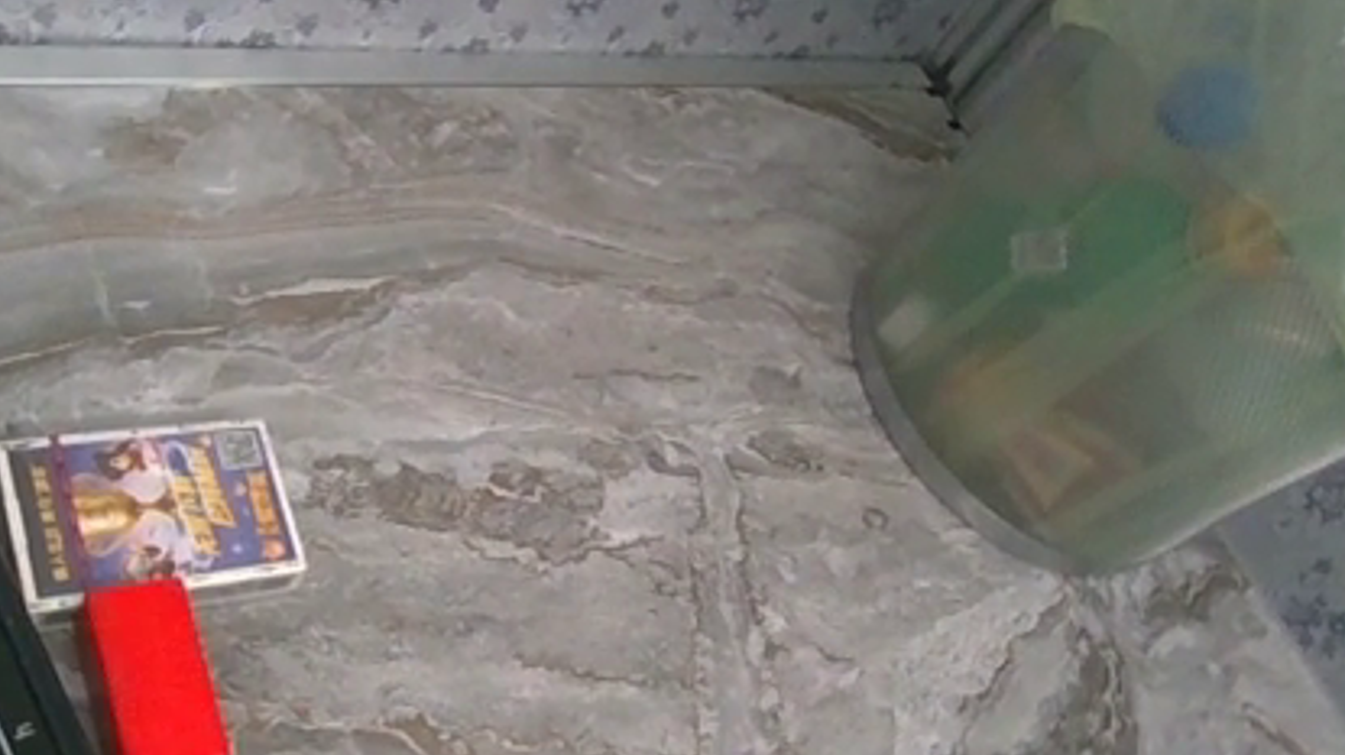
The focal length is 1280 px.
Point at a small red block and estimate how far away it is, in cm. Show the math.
Position in the image: (157, 685)
Edges: (97, 703), (209, 673)
Size in pixels = √((209 - 97)² + (703 - 673)²) = 116 px
Real size ≈ 3.2 cm
Depth = focal length × real size / size in pixels = 1280 × 3.2 / 116 = 35.3 cm
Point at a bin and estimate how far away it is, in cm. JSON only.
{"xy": [1187, 264], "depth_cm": 45.7}
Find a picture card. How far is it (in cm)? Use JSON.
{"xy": [150, 507], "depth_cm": 41.1}
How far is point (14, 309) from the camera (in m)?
0.446
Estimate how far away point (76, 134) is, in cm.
49.7
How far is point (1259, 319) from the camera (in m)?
0.451
